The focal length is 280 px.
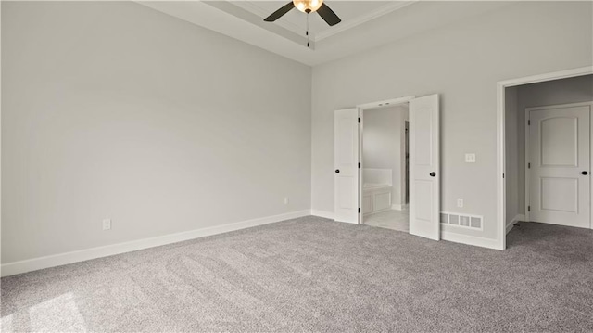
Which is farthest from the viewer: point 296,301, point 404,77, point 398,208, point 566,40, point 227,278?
point 398,208

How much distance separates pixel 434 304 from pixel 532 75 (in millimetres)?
3032

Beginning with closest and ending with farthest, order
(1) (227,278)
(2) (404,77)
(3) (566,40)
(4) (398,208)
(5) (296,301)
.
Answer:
(5) (296,301)
(1) (227,278)
(3) (566,40)
(2) (404,77)
(4) (398,208)

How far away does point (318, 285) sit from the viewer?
2.54 meters

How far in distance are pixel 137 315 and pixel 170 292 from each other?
0.36 metres

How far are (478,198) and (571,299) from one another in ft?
5.42

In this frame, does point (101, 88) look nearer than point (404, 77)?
Yes

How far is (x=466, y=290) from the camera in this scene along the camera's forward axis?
2418 mm

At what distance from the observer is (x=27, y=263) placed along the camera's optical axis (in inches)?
112

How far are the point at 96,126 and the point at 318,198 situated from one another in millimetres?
3908

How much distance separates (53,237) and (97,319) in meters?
1.57

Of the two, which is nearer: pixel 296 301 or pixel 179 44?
pixel 296 301

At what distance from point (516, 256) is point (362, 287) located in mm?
2133

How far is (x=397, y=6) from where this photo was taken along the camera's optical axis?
12.8 feet

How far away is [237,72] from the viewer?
460 cm

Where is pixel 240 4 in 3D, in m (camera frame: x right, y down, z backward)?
(-0.77, -2.23, -3.85)

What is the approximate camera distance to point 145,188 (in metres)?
3.62

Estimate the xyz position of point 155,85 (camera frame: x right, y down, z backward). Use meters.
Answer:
(-1.86, -1.06, -3.69)

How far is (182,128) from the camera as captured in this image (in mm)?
3941

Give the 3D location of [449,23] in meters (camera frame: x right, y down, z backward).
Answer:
(2.19, -2.04, -4.01)

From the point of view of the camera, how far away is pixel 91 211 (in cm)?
321

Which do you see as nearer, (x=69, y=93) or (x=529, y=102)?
(x=69, y=93)

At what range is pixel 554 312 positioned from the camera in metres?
2.09
